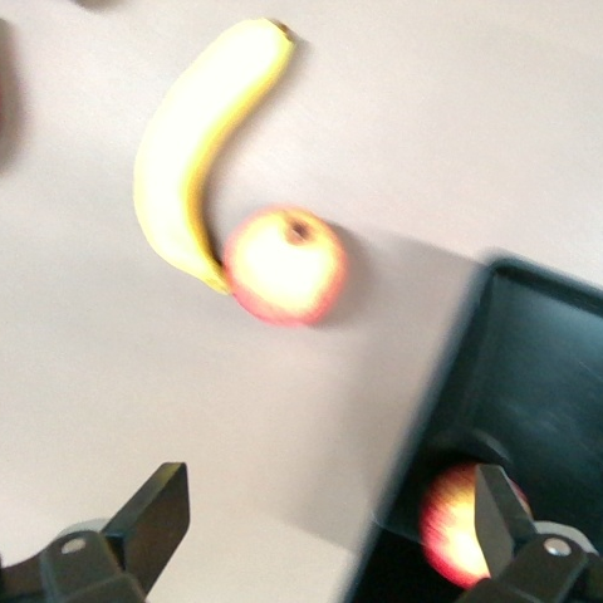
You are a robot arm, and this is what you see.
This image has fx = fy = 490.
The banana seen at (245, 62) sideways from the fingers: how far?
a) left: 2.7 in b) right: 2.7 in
a) left: 2.7 in
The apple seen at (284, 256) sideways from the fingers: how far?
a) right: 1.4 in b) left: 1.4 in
b) left: 1.4 in
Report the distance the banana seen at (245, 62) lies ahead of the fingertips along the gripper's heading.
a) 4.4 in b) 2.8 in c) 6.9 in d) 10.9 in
c) 6.9 in
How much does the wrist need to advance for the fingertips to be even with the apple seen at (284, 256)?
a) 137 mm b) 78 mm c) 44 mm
a) 137 mm
